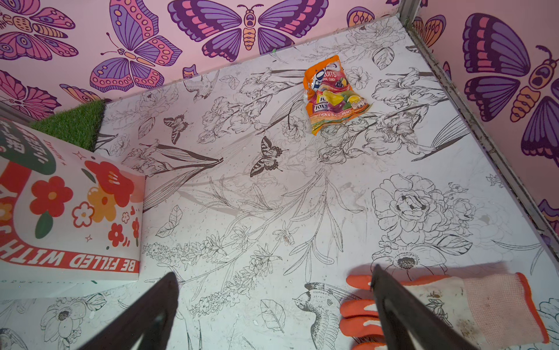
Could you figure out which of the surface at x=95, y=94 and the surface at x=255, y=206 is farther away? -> The surface at x=95, y=94.
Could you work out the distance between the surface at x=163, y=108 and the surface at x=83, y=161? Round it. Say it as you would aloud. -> Twenty-eight centimetres.
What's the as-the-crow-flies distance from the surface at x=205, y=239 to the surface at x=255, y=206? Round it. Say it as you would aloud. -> Eleven centimetres.
